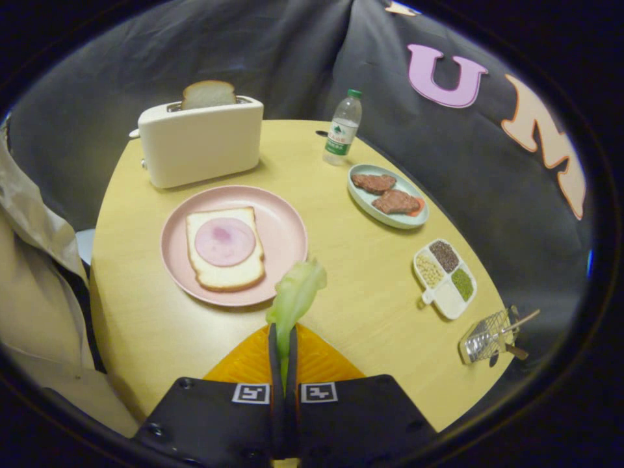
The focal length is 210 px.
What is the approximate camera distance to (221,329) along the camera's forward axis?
21.1 cm

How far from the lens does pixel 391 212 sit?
0.415m

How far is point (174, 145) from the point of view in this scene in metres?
0.253

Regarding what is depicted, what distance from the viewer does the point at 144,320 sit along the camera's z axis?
0.604 ft

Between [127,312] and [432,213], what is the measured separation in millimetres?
655

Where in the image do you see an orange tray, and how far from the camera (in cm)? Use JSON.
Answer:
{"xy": [249, 362], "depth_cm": 8.6}

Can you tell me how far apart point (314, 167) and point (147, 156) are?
36.5 cm

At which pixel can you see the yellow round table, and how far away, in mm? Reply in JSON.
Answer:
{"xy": [345, 286], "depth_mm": 304}

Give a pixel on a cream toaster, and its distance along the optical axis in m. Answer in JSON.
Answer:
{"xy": [201, 140], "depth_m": 0.275}

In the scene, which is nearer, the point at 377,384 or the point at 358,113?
the point at 377,384

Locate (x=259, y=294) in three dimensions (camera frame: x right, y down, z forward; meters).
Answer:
(-0.062, 0.085, 0.243)

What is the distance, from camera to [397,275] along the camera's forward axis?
1.093ft

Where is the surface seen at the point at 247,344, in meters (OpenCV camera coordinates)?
(-0.036, 0.074, 0.104)

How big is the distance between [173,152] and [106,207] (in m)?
0.201

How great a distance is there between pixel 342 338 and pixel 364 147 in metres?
0.657

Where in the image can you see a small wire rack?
(488, 336)

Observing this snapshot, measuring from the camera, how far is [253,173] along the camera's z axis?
0.426 metres

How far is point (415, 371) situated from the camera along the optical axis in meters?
0.225

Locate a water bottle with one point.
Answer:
(344, 127)

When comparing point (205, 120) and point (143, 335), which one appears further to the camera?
point (205, 120)

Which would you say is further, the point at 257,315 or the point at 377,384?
the point at 257,315

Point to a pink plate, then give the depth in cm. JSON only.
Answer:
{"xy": [281, 224], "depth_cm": 32.4}

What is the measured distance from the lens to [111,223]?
0.824 ft
